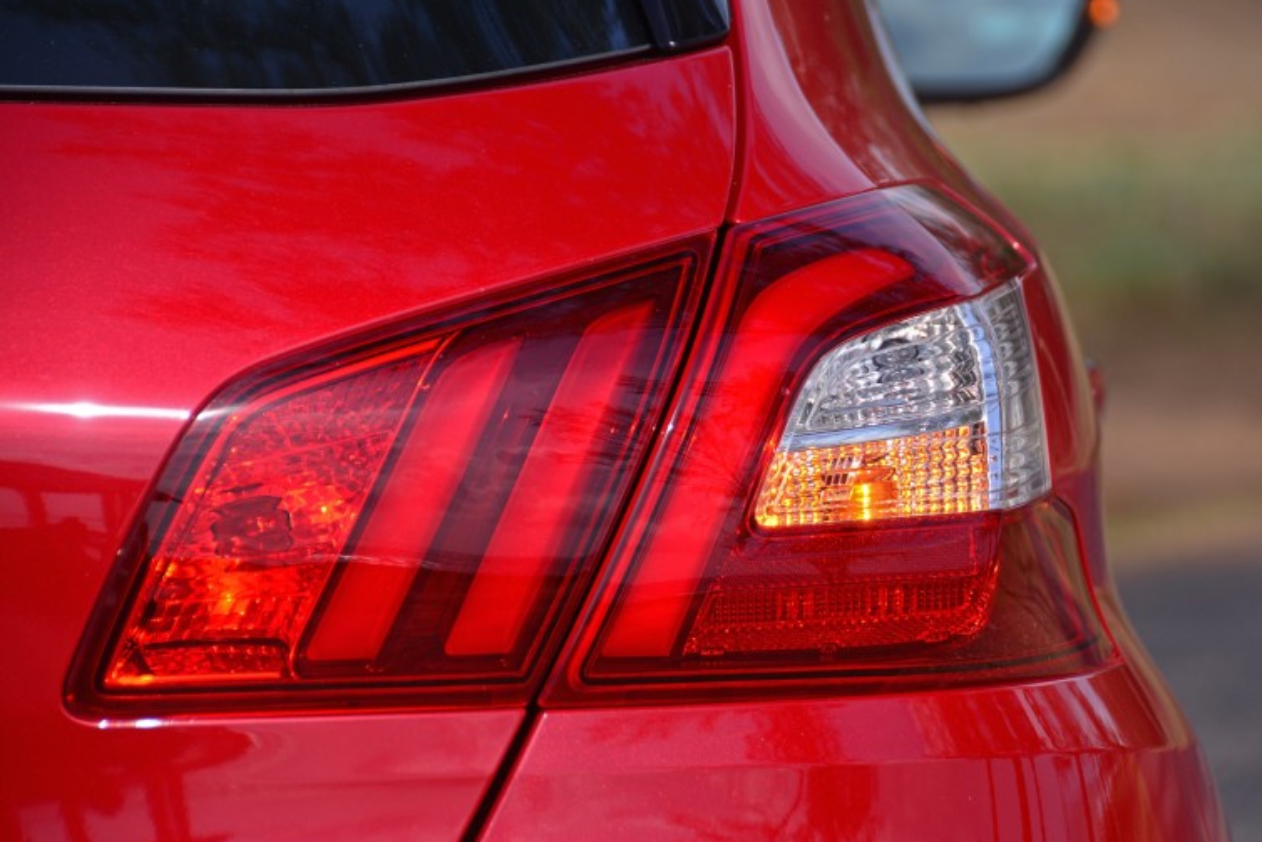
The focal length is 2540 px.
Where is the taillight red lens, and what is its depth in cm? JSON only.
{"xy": [399, 503], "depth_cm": 106.9}
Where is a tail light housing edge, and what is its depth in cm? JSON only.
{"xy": [630, 489], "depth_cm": 108.7}
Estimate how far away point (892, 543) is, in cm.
112.7
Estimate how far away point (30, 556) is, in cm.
103.6
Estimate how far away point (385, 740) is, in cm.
105.9
